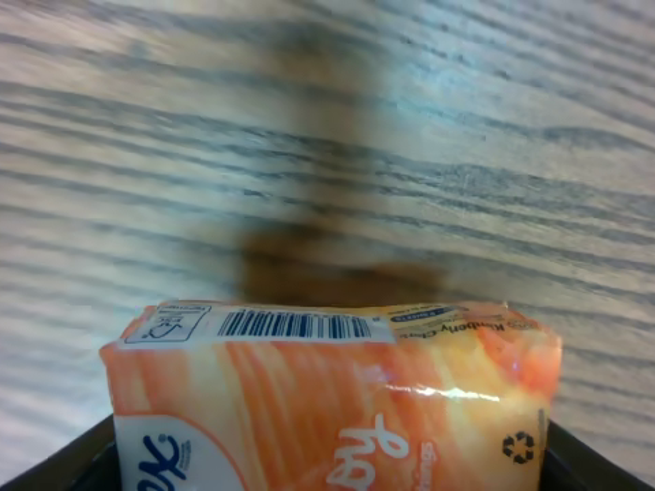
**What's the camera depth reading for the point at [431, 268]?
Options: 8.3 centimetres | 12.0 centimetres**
12.0 centimetres

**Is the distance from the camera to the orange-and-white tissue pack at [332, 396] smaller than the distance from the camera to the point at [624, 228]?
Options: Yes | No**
Yes

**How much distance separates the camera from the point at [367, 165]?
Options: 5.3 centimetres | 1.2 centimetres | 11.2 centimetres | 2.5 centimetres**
11.2 centimetres

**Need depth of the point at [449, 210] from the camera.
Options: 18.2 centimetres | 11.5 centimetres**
11.5 centimetres

